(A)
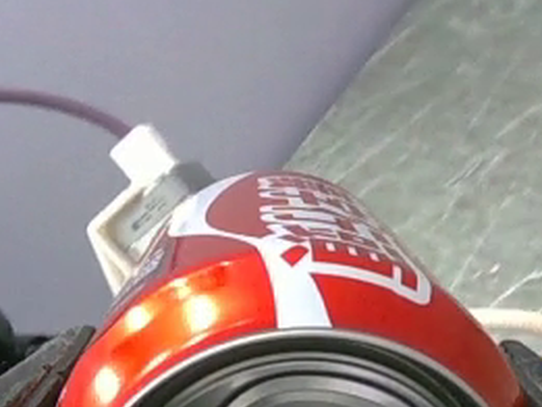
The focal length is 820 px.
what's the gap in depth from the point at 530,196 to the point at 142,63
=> 18.6 centimetres.
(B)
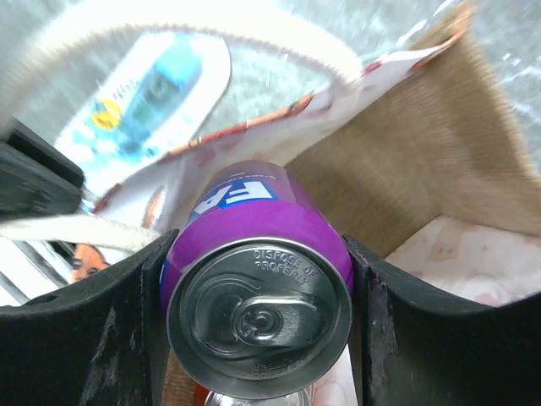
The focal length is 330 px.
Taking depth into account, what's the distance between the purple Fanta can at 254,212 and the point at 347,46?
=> 22.1 centimetres.
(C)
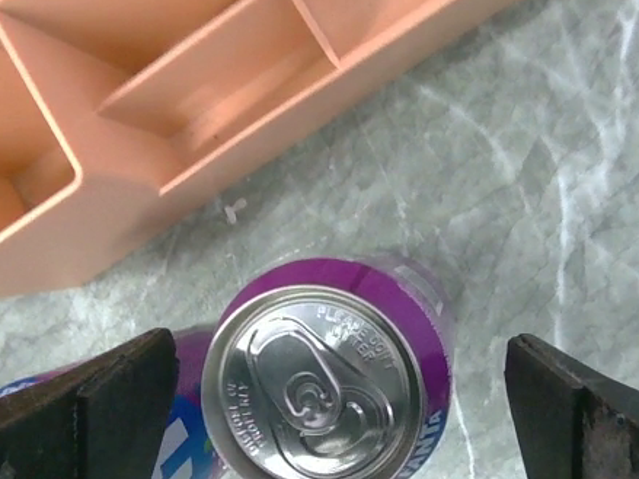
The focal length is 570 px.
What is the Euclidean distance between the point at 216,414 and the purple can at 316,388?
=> 2.7 centimetres.
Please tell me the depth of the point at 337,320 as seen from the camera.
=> 13.2 centimetres.
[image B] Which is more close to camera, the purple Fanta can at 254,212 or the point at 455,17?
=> The purple Fanta can at 254,212.
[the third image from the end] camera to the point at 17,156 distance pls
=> 74.7 centimetres.
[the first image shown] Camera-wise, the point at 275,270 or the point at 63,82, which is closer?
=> The point at 275,270.
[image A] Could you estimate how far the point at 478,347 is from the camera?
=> 10.3 centimetres.
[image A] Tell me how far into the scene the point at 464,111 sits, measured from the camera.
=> 69.2 centimetres.
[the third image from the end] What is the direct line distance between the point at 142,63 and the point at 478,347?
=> 70.0 centimetres.
